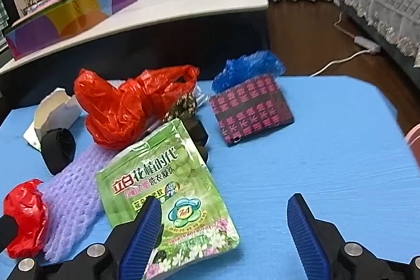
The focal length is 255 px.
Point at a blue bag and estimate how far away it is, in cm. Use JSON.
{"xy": [248, 67], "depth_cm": 25.6}
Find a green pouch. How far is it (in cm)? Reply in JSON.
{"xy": [165, 181], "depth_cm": 20.4}
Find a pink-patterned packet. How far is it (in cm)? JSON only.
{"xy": [250, 109], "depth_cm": 25.2}
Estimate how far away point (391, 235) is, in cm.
15.1
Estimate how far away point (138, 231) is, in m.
0.084
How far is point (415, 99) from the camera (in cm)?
72.3
